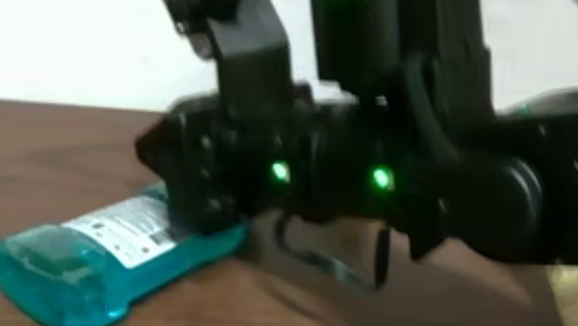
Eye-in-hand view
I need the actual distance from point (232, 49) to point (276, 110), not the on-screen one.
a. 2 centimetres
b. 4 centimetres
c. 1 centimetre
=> b. 4 centimetres
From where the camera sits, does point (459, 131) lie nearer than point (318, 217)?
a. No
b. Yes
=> b. Yes
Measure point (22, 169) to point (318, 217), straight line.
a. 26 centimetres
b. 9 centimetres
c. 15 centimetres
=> a. 26 centimetres
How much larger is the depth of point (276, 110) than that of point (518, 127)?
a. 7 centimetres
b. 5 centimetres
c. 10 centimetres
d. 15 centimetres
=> c. 10 centimetres
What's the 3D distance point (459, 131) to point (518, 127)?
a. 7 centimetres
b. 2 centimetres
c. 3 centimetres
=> c. 3 centimetres
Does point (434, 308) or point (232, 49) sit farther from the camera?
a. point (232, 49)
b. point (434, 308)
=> b. point (434, 308)
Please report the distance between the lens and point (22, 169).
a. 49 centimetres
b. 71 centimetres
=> a. 49 centimetres
